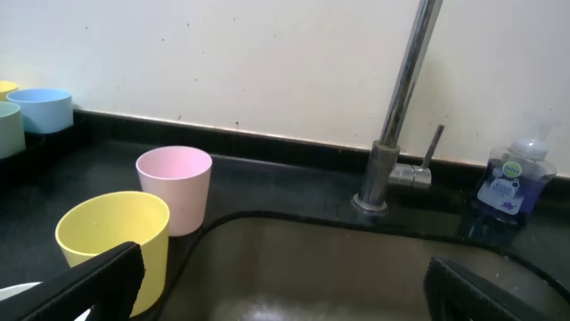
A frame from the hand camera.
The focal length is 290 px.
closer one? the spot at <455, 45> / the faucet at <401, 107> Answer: The nearer one is the faucet at <401, 107>.
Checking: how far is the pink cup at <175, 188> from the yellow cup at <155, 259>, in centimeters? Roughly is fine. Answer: It's about 7 centimeters.
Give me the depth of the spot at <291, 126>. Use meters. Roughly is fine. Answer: I'd say 0.42 meters.
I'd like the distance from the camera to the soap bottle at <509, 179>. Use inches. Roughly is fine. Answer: Its depth is about 14 inches.
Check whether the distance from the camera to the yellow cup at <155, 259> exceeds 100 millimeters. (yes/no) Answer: yes
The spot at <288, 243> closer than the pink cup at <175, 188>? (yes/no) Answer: no
